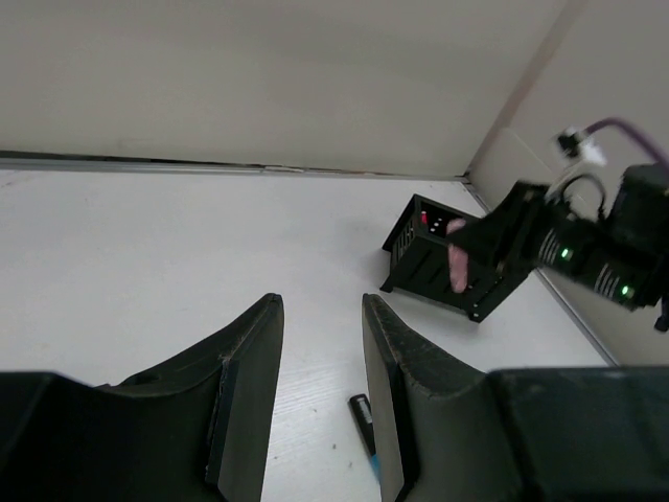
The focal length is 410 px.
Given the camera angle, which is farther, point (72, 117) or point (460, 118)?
point (460, 118)

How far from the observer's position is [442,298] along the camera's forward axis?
67.0 centimetres

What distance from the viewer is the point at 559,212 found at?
39.2 cm

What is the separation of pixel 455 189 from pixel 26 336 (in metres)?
0.861

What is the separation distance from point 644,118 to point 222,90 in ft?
2.416

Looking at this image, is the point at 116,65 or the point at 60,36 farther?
the point at 116,65

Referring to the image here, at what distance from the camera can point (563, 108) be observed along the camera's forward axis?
2.780 feet

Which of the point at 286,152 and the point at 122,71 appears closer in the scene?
the point at 122,71

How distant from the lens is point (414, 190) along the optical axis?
916 mm

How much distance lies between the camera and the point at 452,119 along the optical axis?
35.91 inches

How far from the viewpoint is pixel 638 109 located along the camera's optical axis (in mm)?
728

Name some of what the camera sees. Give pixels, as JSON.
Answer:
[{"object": "black mesh organiser", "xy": [418, 268]}]

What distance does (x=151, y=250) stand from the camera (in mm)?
568

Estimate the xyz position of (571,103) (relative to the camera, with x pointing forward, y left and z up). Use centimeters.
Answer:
(83.1, -48.0, 31.6)

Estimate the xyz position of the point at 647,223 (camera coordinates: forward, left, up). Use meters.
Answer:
(0.322, -0.247, 0.027)

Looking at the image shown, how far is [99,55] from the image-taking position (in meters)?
0.556

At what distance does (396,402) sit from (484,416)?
3.2cm

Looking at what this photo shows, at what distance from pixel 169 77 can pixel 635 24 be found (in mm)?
801
